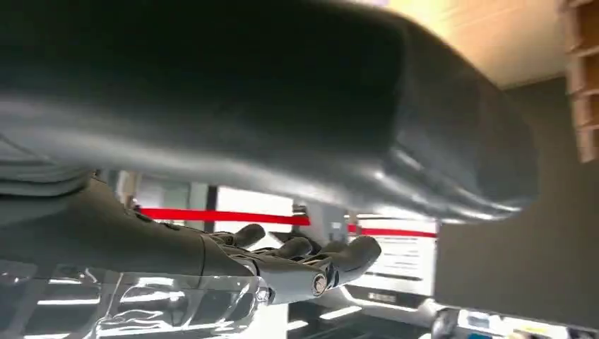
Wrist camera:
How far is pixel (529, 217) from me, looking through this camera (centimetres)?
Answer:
26.8 centimetres.
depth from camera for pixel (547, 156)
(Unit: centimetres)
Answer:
28.0 centimetres.
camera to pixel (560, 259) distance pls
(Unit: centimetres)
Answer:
24.4 centimetres.
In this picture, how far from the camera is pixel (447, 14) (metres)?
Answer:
0.244 metres.
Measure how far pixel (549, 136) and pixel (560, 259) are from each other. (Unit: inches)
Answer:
4.5 inches.
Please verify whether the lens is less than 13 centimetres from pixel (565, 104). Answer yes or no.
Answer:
No.
